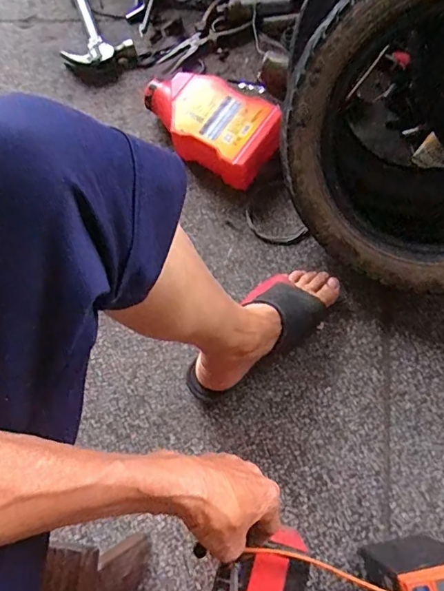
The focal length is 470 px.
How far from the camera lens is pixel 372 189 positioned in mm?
601

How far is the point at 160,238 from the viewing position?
0.314 m

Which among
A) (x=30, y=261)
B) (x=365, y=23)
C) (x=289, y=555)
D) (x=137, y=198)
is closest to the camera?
(x=30, y=261)

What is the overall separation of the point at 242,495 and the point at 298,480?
10.69 inches

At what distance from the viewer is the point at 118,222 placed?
0.276m

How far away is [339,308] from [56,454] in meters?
0.457

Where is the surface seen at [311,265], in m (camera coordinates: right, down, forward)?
(0.129, -0.043, 0.677)

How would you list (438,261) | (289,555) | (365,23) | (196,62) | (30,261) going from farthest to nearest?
(196,62), (438,261), (365,23), (289,555), (30,261)

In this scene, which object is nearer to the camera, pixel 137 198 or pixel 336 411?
pixel 137 198

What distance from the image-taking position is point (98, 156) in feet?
0.853

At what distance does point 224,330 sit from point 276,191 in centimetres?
31.8

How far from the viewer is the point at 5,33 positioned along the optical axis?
2.814 feet

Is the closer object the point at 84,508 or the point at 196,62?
the point at 84,508

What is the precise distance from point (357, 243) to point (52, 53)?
0.641m

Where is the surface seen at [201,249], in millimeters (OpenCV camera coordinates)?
(-30, -68, 700)

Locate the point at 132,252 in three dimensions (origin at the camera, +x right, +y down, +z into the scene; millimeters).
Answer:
(-56, -27, 295)

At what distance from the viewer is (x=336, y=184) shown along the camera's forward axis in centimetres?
58.4

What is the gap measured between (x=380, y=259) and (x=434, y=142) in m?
0.248

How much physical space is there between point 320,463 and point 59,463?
397 mm

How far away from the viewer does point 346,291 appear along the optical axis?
654 millimetres

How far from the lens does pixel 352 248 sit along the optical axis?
0.610 m

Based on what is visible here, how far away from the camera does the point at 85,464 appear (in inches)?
11.24

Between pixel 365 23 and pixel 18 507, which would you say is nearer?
pixel 18 507
